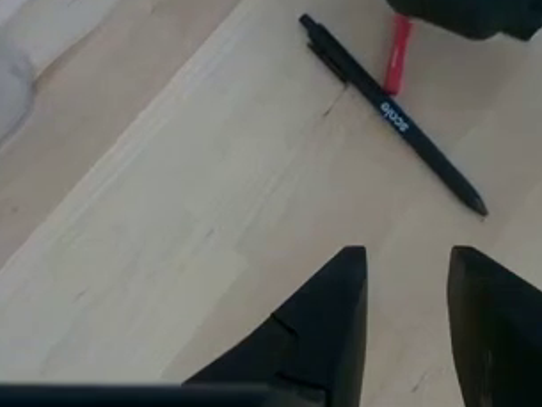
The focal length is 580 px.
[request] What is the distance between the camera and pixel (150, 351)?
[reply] approximately 303 mm
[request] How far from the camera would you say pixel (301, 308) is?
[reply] approximately 80 mm
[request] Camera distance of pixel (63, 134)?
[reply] approximately 313 mm
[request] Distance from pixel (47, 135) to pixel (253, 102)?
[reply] approximately 106 mm
